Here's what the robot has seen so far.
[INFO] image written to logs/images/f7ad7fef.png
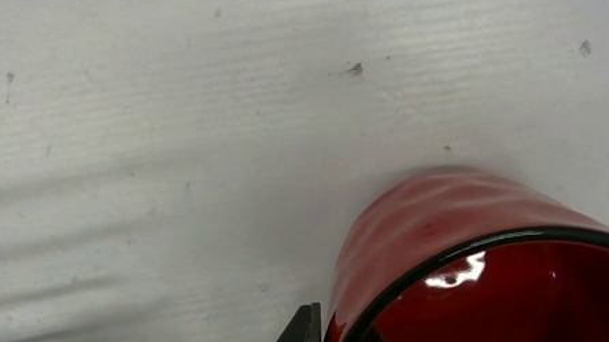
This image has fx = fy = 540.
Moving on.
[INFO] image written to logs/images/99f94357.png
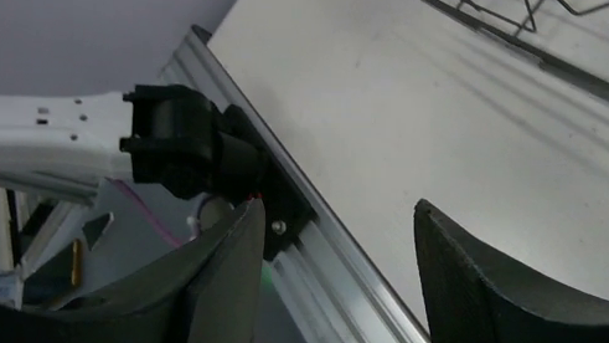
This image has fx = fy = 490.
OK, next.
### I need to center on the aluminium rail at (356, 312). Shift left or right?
right

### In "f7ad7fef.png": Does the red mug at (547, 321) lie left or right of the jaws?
right

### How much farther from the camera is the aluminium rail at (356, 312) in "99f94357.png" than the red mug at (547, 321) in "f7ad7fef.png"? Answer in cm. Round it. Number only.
22

